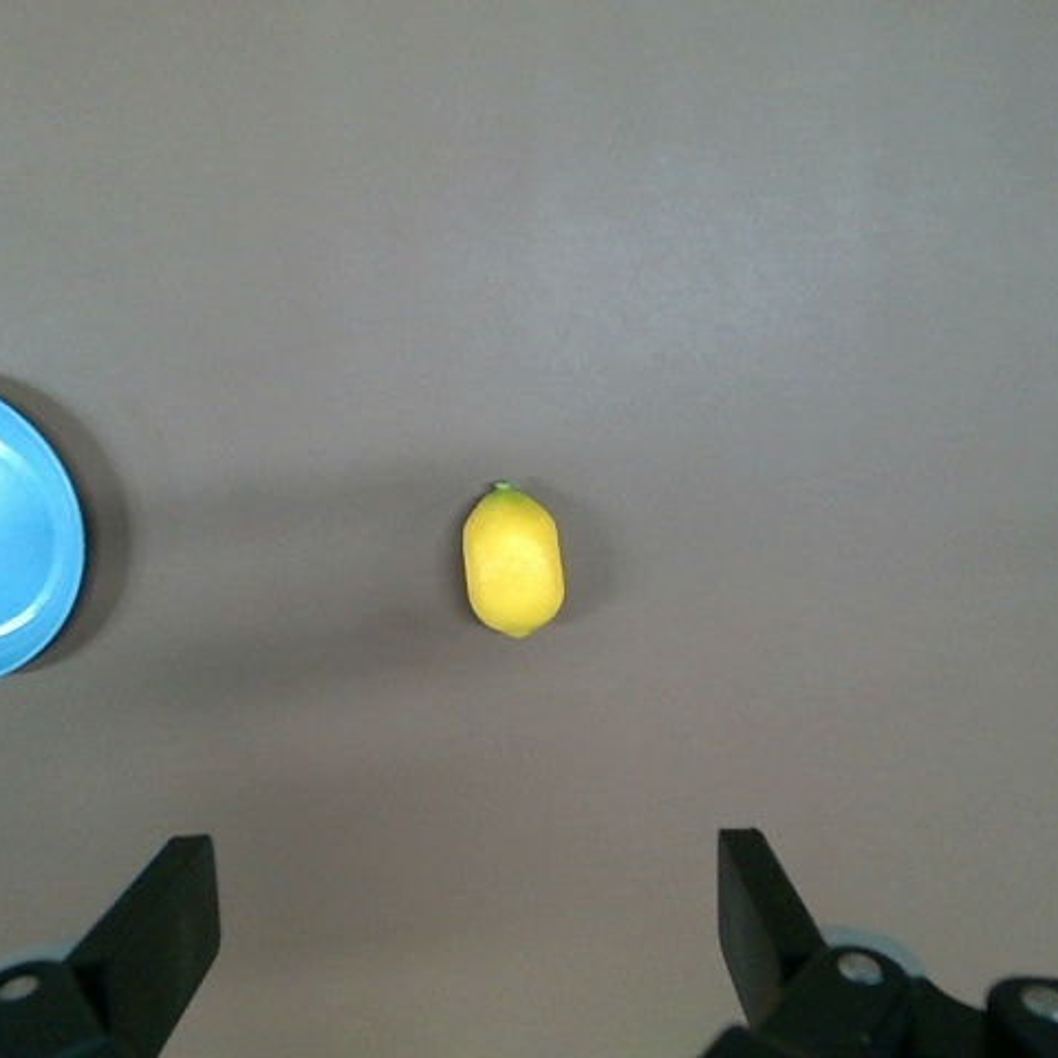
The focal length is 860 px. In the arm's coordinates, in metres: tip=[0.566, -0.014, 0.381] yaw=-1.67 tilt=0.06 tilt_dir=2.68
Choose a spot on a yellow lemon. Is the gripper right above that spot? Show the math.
Yellow lemon: at (514, 563)
Where the gripper would land: (513, 540)
Error right in the picture ≈ 0.001 m
Error up in the picture ≈ -0.012 m
Picture right, in the arm's axes = (cos(yaw), sin(yaw)) = (cos(-1.67), sin(-1.67)) = (-0.099, -0.995)
Picture up, in the arm's axes = (-sin(yaw), cos(yaw)) = (0.995, -0.099)
Move = error right · picture right + error up · picture up = 0.001 · (-0.099, -0.995) + (-0.012) · (0.995, -0.099) = (-0.012, 0.000) m
New position = tip + move = (0.566, -0.014) + (-0.012, 0.000) = (0.554, -0.014) m
Distance to move = √((-0.012)² + 0.000²) = 0.012 m
Lined up (within 0.02 m)? 0.012 < 0.02, so yes
